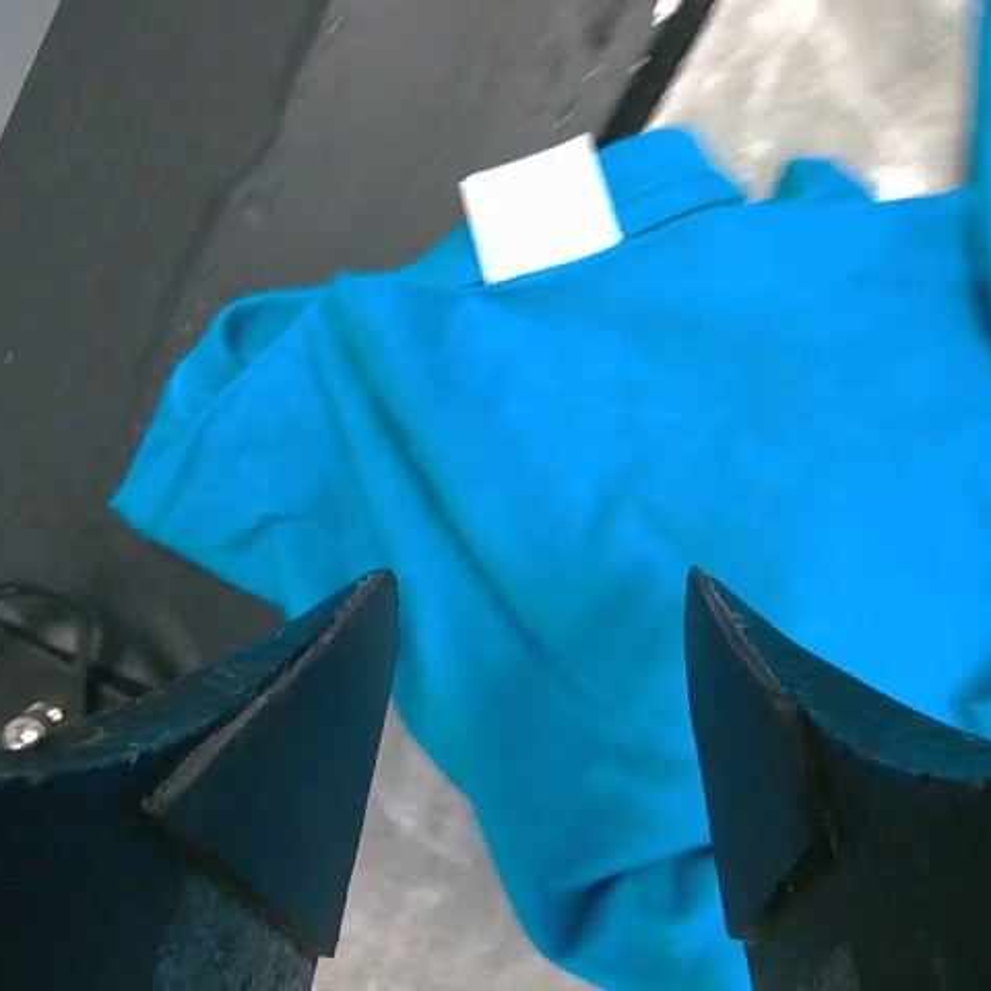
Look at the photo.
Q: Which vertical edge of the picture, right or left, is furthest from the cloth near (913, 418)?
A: Left.
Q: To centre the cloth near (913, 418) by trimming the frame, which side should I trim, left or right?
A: Left.
